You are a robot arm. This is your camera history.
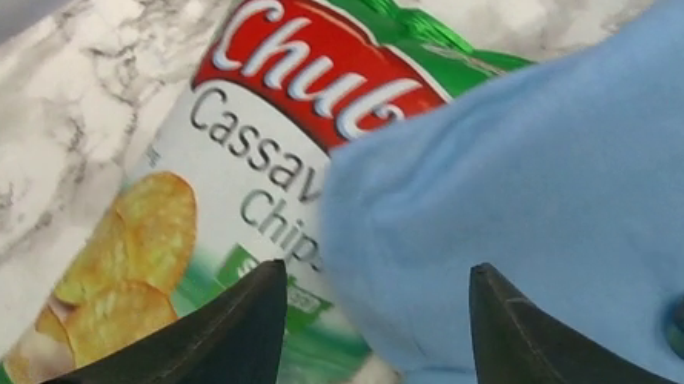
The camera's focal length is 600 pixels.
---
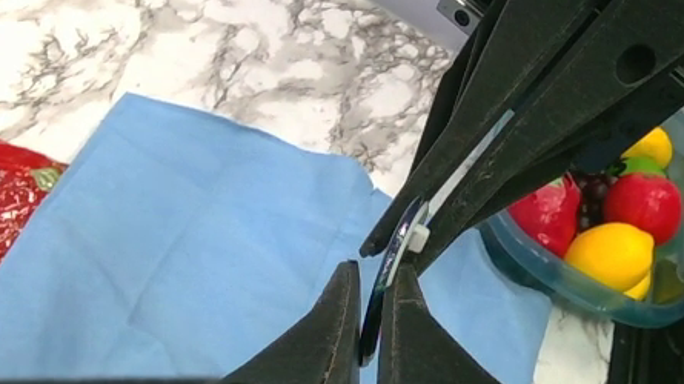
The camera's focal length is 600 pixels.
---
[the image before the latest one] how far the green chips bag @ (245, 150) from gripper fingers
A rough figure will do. ~10 centimeters
